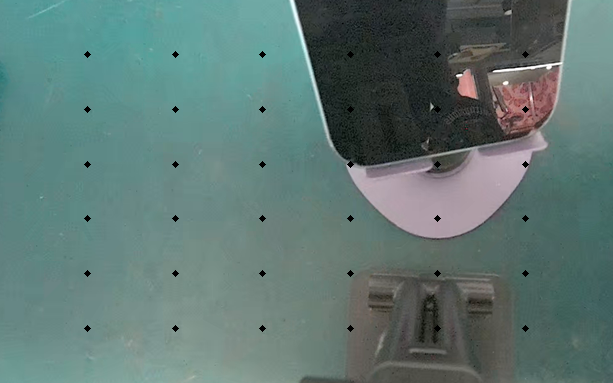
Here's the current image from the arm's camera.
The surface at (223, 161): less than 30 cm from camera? yes
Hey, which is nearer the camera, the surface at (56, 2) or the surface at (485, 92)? The surface at (485, 92), by the look of it.
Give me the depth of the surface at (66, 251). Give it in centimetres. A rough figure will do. Somewhere near 23 cm.
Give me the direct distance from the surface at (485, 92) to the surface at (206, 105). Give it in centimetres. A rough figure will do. roughly 15 cm
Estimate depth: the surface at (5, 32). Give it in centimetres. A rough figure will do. Maybe 27 cm.
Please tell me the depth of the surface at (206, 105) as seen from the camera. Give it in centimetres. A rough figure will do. Depth: 22 cm.
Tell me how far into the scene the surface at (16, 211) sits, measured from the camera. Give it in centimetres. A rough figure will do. Estimated at 24 cm.
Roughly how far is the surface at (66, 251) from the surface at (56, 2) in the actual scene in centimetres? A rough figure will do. I'd say 12 cm.
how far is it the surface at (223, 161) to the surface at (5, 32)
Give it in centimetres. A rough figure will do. Roughly 13 cm in a straight line.
